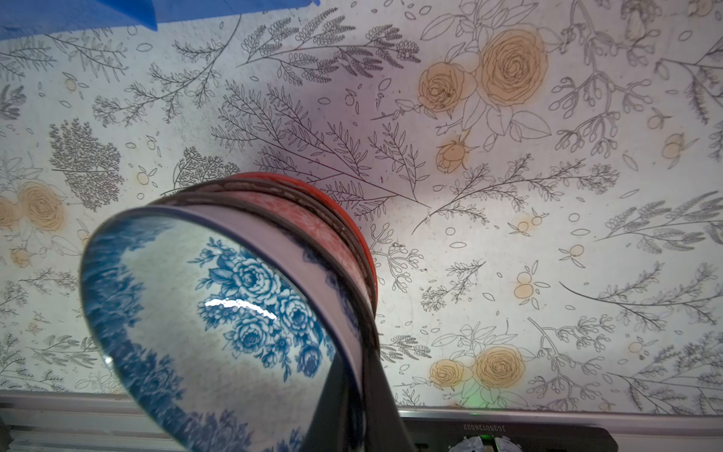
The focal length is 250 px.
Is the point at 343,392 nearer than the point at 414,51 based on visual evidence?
Yes

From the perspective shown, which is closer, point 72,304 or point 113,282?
point 113,282

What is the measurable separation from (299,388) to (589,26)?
24.3 cm

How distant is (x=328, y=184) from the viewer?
178 mm

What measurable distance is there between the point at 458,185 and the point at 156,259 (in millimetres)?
171

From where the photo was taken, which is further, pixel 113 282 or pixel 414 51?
pixel 414 51

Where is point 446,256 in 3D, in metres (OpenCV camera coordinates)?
(0.062, 0.020, 0.186)

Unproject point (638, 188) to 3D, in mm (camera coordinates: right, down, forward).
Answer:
(175, -22, 164)

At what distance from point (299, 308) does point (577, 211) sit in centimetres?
18.6

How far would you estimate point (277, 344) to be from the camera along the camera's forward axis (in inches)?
5.58

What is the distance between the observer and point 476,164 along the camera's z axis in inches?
6.57

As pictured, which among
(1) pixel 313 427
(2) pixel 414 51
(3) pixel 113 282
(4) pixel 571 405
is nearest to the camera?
(1) pixel 313 427

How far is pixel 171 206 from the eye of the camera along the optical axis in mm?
77

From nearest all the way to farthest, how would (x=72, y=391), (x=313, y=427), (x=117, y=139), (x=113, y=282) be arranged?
(x=313, y=427) < (x=113, y=282) < (x=117, y=139) < (x=72, y=391)

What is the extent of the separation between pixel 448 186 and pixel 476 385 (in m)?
0.16

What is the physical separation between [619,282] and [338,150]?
0.701 ft

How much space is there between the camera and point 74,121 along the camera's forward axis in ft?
0.59

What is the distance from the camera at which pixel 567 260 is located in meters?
0.18

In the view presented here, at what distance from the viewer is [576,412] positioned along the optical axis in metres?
0.21

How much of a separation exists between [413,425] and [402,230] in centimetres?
16.0

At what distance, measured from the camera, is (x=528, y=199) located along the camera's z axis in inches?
6.72

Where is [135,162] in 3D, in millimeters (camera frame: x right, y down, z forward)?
(-168, -44, 185)

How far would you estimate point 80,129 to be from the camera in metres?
0.18
